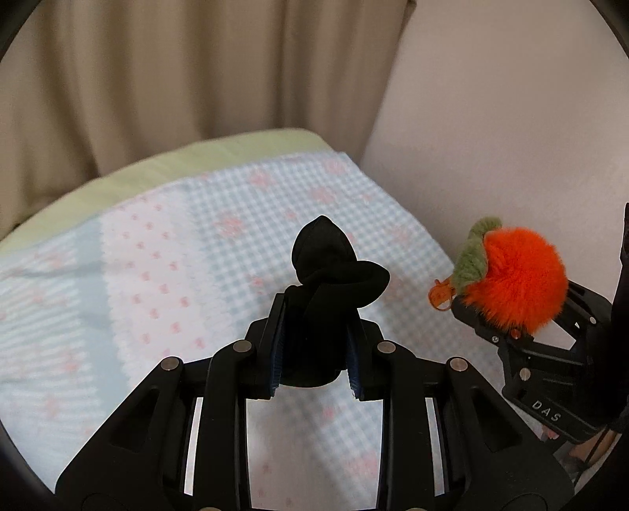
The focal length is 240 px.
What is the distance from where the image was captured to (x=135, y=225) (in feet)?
1.019

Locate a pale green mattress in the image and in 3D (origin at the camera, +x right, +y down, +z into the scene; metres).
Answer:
(219,157), at (-0.187, -0.167, 0.434)

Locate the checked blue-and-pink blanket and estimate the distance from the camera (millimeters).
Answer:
(196, 244), 315 millimeters

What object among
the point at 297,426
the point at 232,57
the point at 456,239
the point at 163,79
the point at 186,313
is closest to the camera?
the point at 297,426

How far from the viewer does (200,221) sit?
0.340 meters

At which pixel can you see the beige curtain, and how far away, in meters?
(176, 79), 0.375 meters

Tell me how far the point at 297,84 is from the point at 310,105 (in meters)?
0.071

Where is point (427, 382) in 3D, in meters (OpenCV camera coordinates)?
(0.036, 0.045, 0.061)

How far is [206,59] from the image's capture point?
0.392 m

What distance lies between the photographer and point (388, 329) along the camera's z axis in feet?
0.954

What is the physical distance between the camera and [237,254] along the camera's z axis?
1.048 feet

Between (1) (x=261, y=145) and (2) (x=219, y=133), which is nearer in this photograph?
(1) (x=261, y=145)

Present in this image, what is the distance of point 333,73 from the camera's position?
0.496m

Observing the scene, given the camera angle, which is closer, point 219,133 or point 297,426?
point 297,426

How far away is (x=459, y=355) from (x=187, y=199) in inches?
19.16

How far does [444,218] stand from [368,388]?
57.3 cm

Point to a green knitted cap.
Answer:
[476,252]

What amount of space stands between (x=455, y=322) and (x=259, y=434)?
30.5 centimetres

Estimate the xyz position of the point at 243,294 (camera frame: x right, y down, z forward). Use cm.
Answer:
(-8.8, 6.5, 28.8)

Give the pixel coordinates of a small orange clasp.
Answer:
[442,295]

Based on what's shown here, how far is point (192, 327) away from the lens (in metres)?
0.250

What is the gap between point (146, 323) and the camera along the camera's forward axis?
0.773 feet
